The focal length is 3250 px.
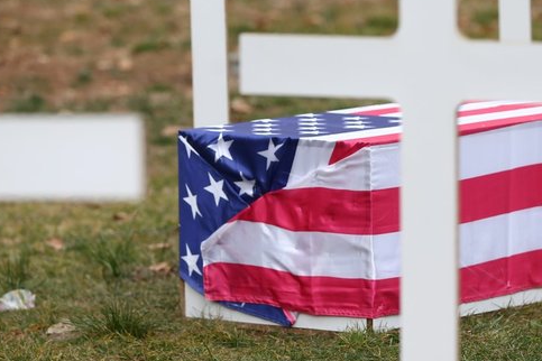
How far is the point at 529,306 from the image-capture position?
1173cm

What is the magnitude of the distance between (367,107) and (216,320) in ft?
6.98

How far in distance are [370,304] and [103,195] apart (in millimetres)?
5415

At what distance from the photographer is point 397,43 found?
6397 millimetres

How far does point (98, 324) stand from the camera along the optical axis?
1134cm

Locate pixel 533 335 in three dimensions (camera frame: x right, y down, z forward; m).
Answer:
(0.87, 0.52, 10.81)

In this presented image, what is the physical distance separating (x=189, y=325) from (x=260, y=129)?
0.75m

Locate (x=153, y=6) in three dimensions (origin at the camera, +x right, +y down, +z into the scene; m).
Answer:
(-1.02, -1.50, 28.10)

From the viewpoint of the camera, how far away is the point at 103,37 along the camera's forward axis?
26432 mm

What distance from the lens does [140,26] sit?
26848 millimetres

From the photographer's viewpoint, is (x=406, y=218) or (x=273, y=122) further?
(x=273, y=122)

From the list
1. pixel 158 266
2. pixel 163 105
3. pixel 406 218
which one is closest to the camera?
pixel 406 218

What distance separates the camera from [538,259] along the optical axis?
11.8 m

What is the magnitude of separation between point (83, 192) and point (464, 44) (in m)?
1.03

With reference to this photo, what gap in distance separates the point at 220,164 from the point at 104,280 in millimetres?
1840

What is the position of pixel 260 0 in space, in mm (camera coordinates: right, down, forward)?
(-87, -1554, 28092)

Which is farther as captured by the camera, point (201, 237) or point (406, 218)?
point (201, 237)

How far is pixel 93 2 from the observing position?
93.5 ft

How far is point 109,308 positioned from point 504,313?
1.40 meters

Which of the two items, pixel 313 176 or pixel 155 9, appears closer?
pixel 313 176

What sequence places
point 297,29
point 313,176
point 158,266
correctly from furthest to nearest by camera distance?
point 297,29 → point 158,266 → point 313,176

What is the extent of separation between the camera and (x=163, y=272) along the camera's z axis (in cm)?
1344

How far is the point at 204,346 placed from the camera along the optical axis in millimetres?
10957
